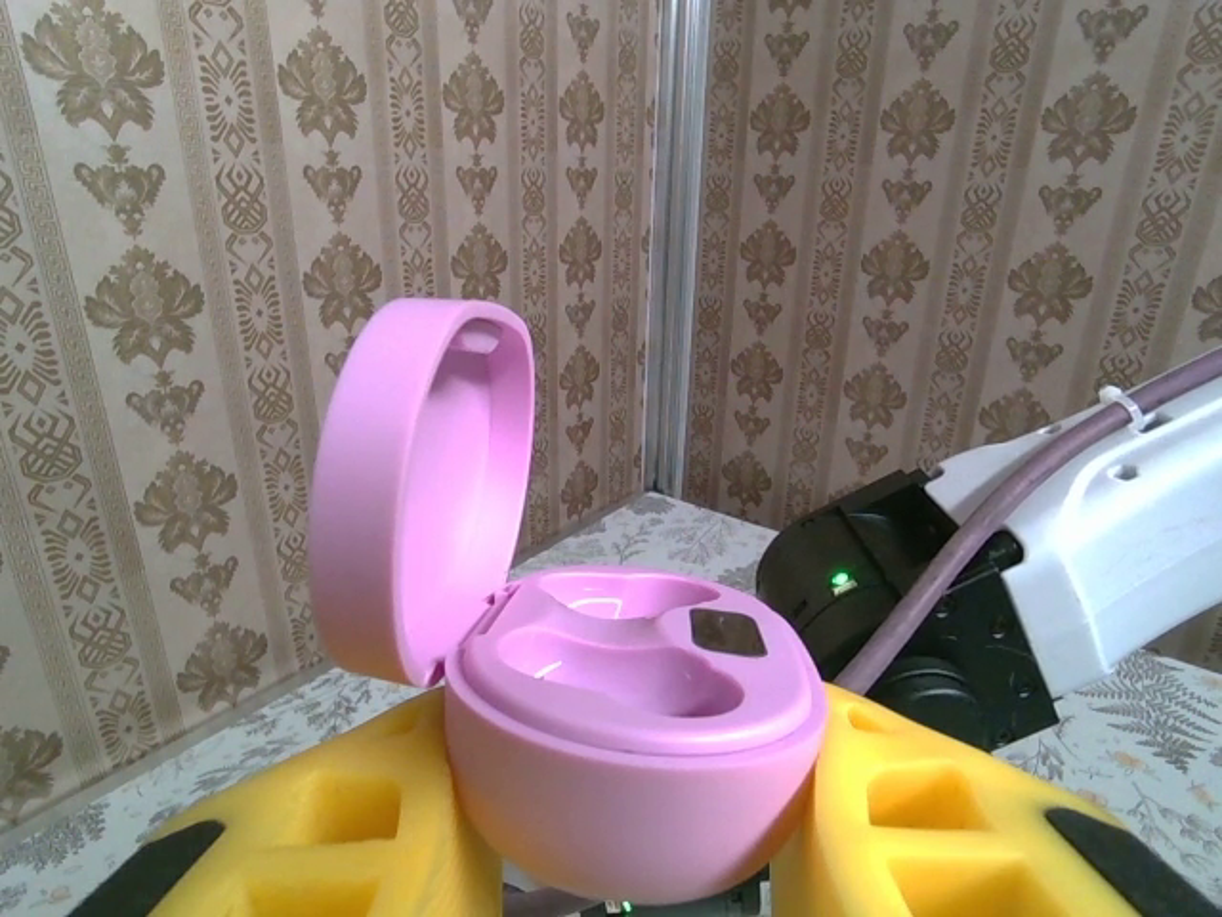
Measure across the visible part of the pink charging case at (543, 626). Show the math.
Real size ~ 5.6 cm
Edge pixels: (337, 390), (757, 870)
Size in pixels = sqrt((757 - 337)**2 + (870 - 390)**2) = 638 px
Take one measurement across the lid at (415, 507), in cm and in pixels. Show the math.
Real size ~ 3.6 cm
Edge pixels: (387, 678), (450, 300)
Size in pixels = sqrt((450 - 387)**2 + (678 - 300)**2) = 383 px
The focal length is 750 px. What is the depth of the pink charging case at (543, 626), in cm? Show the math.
Depth = focal length * real size / size in pixels = 750 * 5.6 / 638 = 6.6 cm
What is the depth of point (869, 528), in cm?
22.9
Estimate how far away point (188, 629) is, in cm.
53.5
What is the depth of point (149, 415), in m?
0.483
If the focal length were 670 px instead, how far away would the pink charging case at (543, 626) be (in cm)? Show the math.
Depth = focal length * real size / size in pixels = 670 * 5.6 / 638 = 5.9 cm
